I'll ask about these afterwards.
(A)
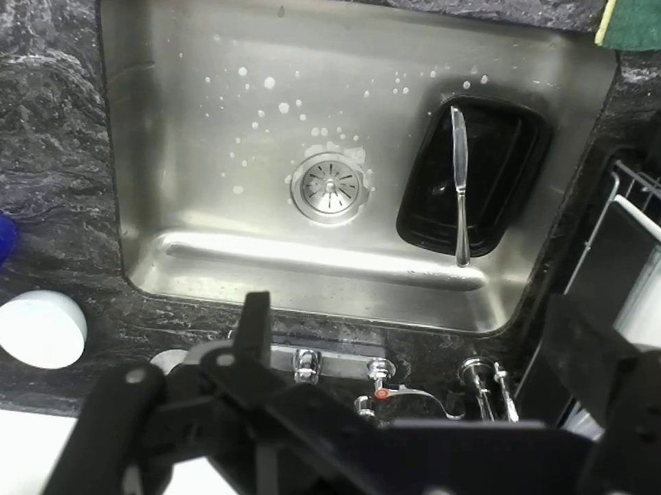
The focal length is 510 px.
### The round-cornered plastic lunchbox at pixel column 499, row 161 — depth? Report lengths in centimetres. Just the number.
70.9

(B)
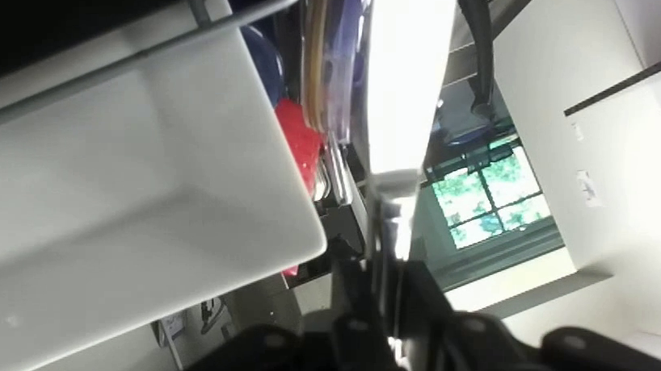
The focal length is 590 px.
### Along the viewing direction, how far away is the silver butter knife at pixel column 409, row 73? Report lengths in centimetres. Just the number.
13.6

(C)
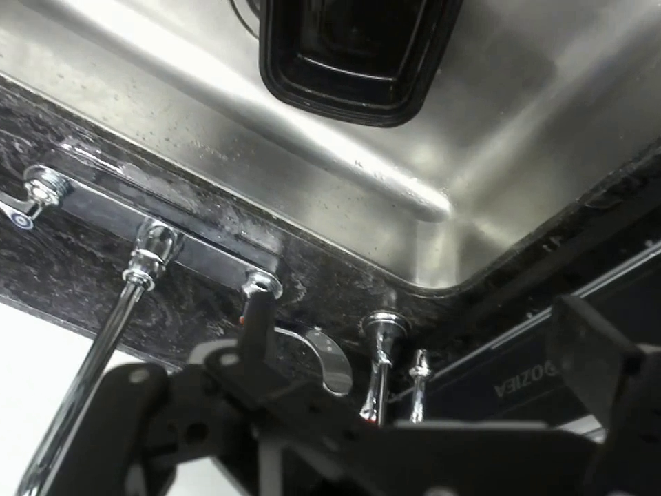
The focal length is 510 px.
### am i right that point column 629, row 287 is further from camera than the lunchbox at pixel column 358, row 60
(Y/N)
N

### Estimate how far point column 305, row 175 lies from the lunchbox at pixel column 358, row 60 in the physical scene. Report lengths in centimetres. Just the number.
12.5

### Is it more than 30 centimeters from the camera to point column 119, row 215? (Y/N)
Y

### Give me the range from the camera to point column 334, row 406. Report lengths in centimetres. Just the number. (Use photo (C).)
9.2

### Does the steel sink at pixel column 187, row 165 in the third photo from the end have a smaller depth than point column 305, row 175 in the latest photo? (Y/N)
N

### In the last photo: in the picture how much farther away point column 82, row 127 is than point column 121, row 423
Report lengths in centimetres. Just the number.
34.5

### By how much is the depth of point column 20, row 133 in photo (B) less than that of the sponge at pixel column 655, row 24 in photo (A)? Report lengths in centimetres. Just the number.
27.7

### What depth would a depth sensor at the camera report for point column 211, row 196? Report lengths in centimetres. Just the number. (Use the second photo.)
20.4

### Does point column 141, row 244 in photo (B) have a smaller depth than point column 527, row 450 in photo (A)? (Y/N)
N

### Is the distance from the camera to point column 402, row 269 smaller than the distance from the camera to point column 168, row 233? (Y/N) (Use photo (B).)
Y

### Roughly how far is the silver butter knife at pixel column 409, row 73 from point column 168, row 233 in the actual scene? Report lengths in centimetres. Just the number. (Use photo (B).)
10.7

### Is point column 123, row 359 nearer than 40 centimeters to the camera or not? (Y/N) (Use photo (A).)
N

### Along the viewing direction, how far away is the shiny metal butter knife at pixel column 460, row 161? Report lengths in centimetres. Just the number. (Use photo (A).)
71.1

